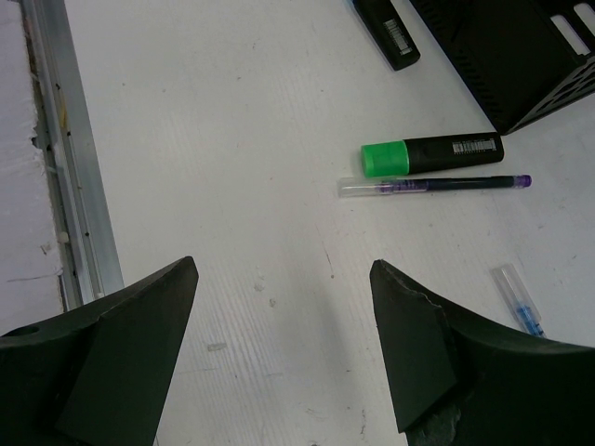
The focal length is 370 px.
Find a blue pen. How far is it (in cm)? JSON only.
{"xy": [517, 297], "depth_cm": 25.8}
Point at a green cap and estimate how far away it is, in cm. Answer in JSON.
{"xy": [387, 158], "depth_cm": 27.1}
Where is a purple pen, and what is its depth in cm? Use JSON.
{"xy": [350, 186], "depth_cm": 27.8}
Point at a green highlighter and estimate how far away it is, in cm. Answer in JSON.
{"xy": [407, 157], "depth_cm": 27.0}
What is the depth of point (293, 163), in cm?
29.0
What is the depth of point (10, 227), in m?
0.292
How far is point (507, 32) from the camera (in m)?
0.233
